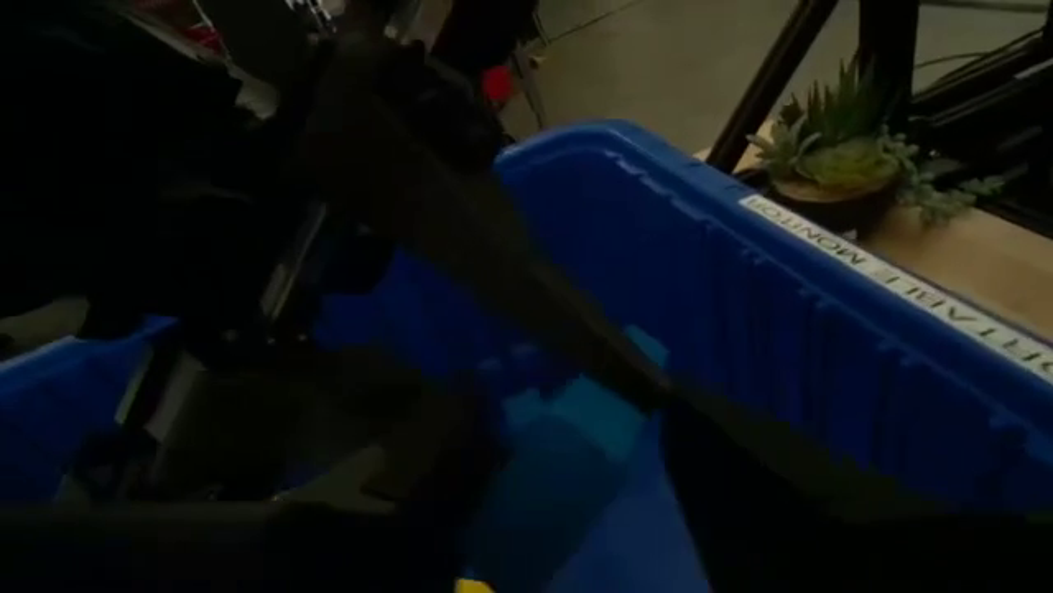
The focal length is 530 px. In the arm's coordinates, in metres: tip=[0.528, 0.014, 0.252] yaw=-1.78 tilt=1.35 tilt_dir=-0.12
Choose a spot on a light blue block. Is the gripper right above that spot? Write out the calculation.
Light blue block: at (575, 432)
Spot straight below the gripper: (579, 393)
Offset right in the image ≈ -0.002 m
Offset up in the image ≈ -0.011 m
Image right, in the arm's axes = (cos(yaw), sin(yaw)) = (cos(-1.78), sin(-1.78)) = (-0.208, -0.978)
Image up, in the arm's axes = (-sin(yaw), cos(yaw)) = (0.978, -0.208)
Move = offset right × image right + offset up × image up = -0.002 × (-0.208, -0.978) + (-0.011) × (0.978, -0.208) = (-0.010, 0.004) m
Goal = tip + move = (0.528, 0.014) + (-0.010, 0.004) = (0.518, 0.018) m
Length of the move = √((-0.010)² + 0.004²) = 0.011 m
Lined up (within 0.02 m)? 0.011 < 0.02, so yes
